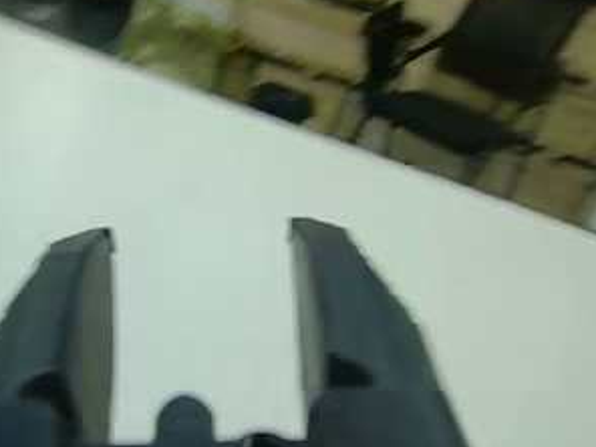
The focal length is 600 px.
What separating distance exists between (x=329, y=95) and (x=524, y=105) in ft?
2.586

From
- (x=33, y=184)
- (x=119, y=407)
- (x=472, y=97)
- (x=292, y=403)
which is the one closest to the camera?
(x=119, y=407)

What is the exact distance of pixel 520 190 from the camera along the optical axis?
9.008ft

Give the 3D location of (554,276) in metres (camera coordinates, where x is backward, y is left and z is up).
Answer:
(-0.510, -0.200, -0.043)

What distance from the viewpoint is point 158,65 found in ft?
7.660

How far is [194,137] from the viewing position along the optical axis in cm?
55.9

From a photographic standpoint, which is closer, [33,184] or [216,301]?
[216,301]

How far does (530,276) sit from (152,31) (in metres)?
2.180

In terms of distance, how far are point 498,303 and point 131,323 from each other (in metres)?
0.267

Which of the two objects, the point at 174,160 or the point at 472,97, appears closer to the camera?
the point at 174,160

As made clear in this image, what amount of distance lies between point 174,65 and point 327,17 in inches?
28.16

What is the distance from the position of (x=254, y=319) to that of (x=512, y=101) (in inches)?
88.62

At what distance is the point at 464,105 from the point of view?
2445 millimetres

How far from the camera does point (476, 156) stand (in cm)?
221.8

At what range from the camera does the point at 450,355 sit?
37.0cm

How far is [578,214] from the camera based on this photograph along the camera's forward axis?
269.0 cm

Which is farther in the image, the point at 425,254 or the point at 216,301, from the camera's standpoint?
the point at 425,254

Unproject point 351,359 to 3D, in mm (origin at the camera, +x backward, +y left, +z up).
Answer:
(-75, -7, -17)

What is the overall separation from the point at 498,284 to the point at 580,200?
242.1cm

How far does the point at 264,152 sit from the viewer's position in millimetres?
577

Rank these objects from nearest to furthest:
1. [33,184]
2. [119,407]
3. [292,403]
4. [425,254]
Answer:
[119,407] < [292,403] < [33,184] < [425,254]

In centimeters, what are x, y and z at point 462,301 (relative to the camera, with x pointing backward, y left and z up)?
(-43.2, -11.1, -5.4)

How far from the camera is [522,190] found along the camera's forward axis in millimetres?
2742
